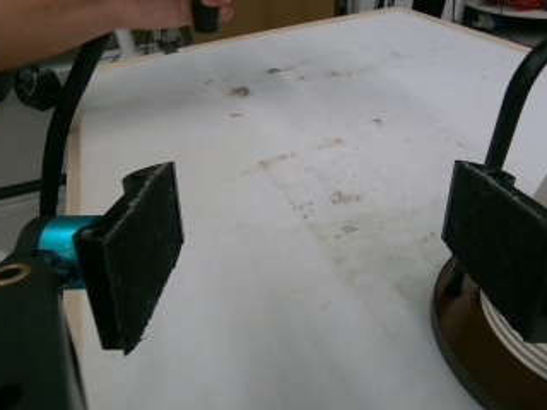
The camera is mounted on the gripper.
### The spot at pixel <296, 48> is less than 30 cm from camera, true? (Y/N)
N.

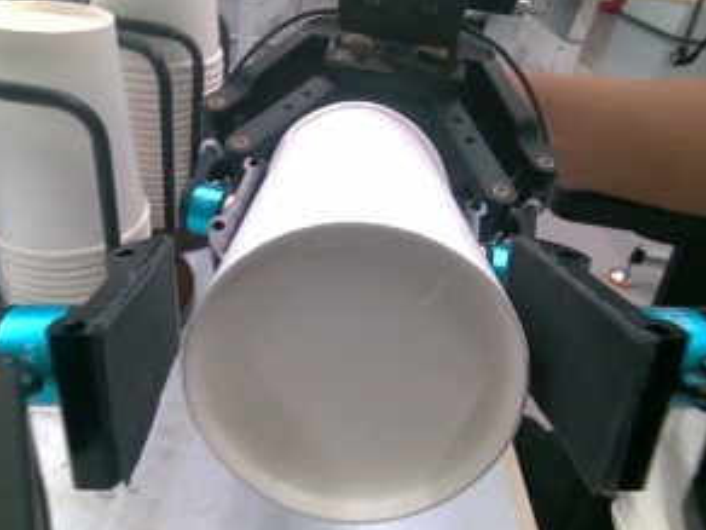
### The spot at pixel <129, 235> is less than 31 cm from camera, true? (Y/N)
Y.

